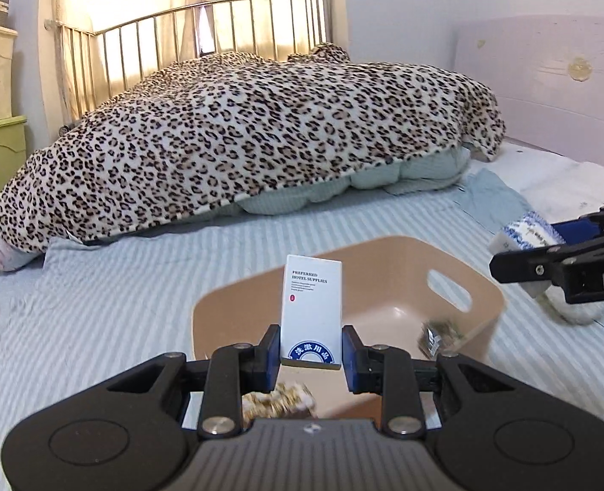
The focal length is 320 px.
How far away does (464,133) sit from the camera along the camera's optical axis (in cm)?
83.4

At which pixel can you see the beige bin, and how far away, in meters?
(397, 271), 0.428 meters

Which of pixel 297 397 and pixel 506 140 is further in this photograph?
pixel 506 140

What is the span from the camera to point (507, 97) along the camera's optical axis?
3.254ft

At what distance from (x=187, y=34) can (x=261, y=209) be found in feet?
5.094

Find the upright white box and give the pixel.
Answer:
[312, 310]

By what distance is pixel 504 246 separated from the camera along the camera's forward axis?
0.529 feet

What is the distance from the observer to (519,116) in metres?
0.956

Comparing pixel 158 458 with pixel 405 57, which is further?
pixel 405 57

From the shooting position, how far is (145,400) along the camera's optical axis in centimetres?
6.3

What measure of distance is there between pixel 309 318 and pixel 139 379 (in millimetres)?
86

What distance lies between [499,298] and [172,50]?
81.41 inches

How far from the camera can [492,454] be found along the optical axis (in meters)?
0.043

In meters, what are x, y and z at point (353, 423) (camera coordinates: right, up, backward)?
(0.011, -0.038, -0.059)

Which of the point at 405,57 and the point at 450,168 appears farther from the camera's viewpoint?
the point at 405,57

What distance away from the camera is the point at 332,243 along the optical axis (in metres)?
0.649

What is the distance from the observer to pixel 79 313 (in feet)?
1.565

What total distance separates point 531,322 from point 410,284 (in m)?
0.201

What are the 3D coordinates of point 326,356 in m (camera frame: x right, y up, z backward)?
(0.011, -0.050, -0.138)
